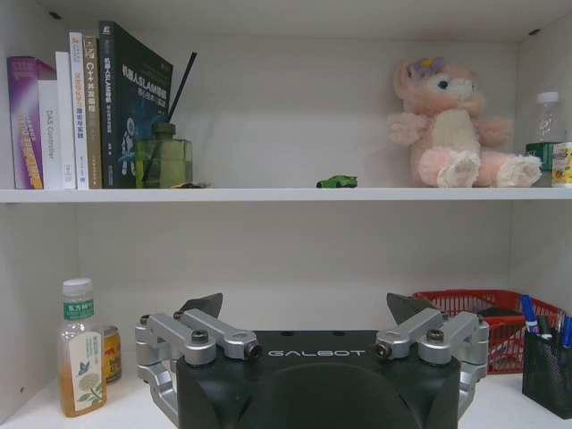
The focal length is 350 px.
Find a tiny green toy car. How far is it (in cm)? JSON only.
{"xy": [338, 180], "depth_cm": 62.4}
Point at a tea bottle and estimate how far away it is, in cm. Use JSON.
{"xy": [79, 362], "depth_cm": 53.2}
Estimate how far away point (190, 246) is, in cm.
76.1
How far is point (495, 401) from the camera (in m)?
0.571
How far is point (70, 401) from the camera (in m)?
0.533
